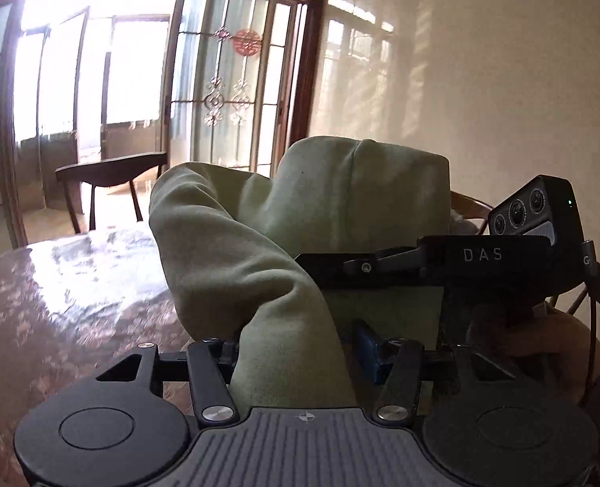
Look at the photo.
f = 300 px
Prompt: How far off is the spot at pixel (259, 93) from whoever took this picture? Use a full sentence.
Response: From where the picture was taken, the spot at pixel (259, 93) is about 2309 mm away.

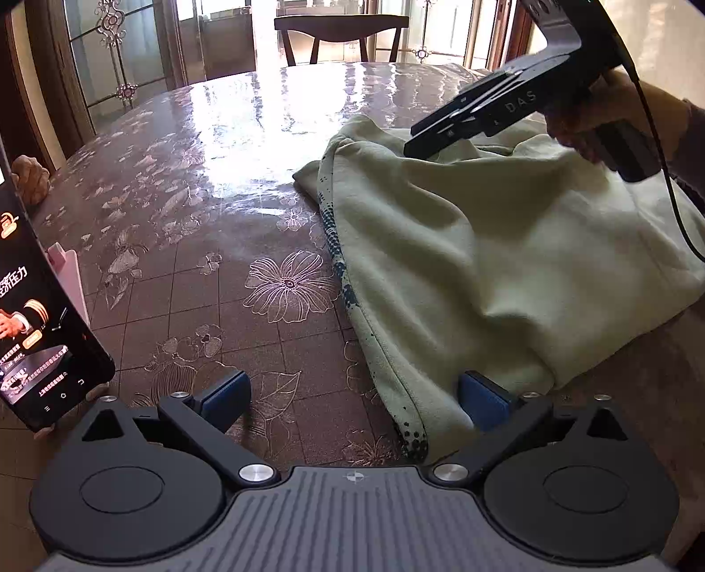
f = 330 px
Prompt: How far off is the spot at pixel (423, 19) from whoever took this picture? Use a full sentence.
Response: From where the picture was taken, the spot at pixel (423, 19) is about 1728 mm away.

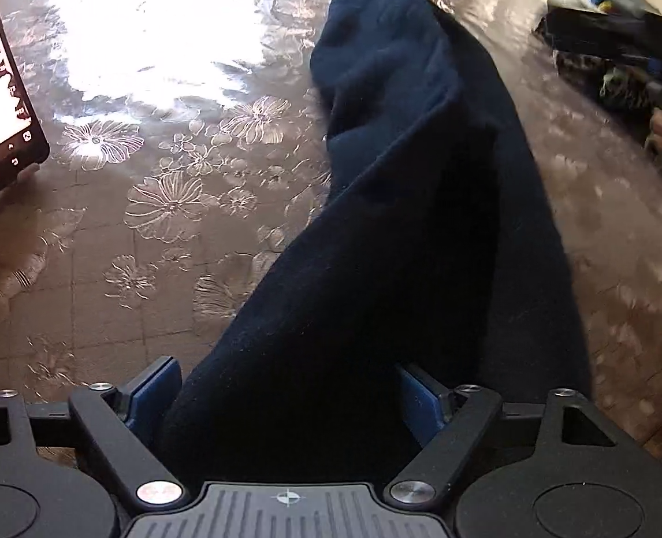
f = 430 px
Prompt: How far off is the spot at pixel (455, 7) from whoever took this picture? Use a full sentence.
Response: From where the picture was taken, the spot at pixel (455, 7) is about 528 mm away.

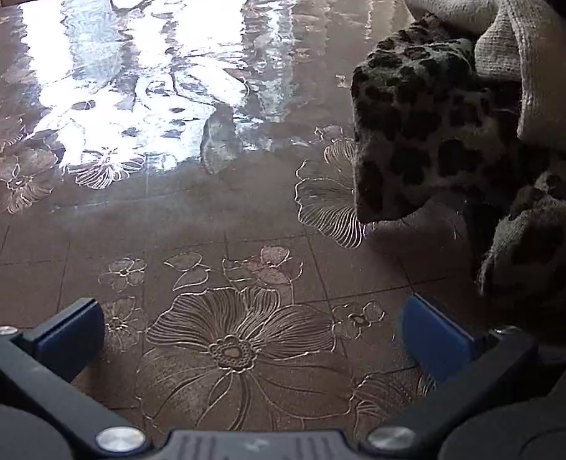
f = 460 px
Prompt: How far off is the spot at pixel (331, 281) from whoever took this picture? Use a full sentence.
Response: From where the picture was taken, the spot at pixel (331, 281) is about 188 mm away.

